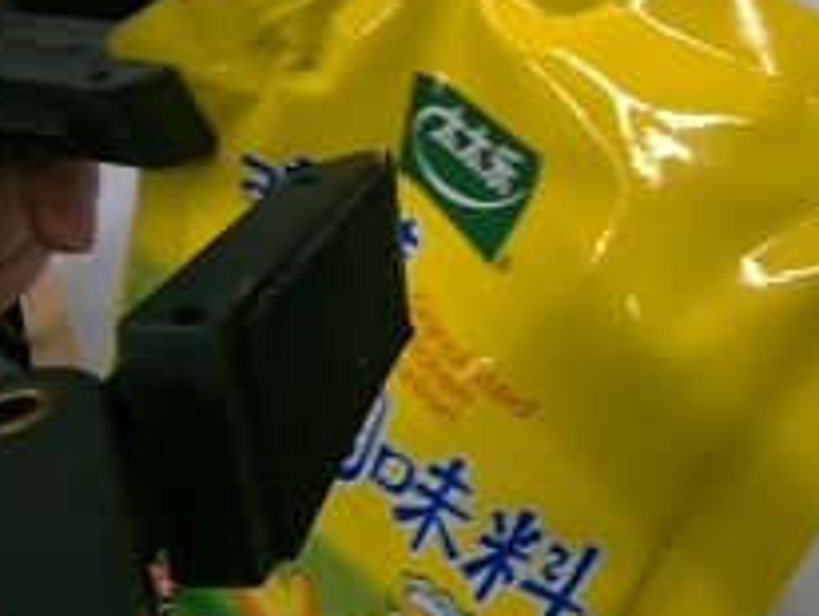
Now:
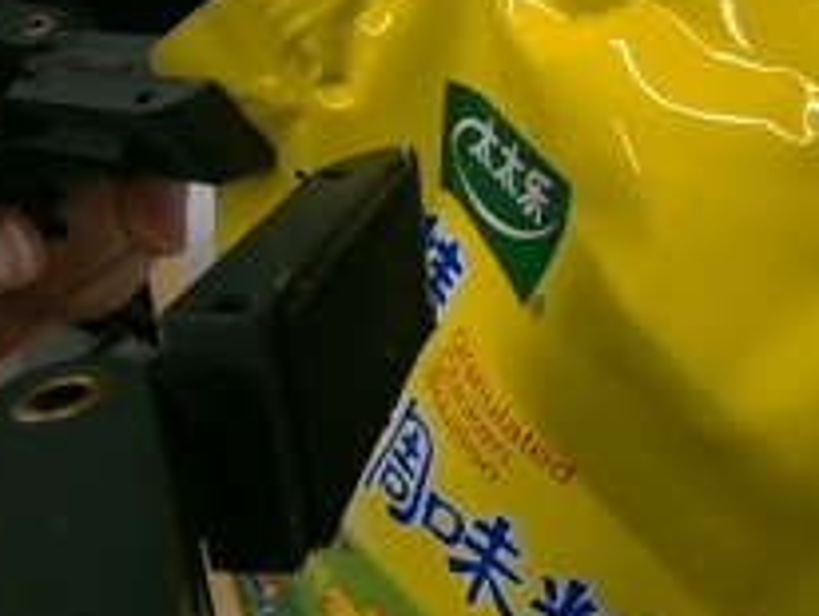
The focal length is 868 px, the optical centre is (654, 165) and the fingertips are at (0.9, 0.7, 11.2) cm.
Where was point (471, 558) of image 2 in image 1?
[419, 503]
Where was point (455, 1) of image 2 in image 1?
[432, 3]
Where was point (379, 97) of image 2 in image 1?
[349, 84]
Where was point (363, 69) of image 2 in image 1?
[338, 57]
